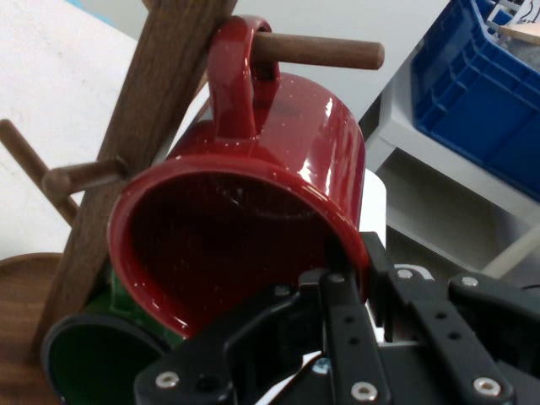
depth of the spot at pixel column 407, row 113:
116 centimeters
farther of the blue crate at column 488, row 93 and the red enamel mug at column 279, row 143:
the blue crate
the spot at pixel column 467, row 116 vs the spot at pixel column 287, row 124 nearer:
the spot at pixel column 287, row 124
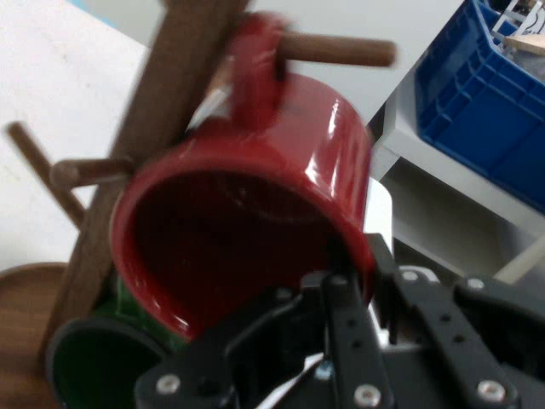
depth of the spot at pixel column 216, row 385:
11 centimeters
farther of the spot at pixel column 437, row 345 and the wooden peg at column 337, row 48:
the wooden peg at column 337, row 48
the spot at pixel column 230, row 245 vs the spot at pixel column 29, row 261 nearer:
the spot at pixel column 230, row 245
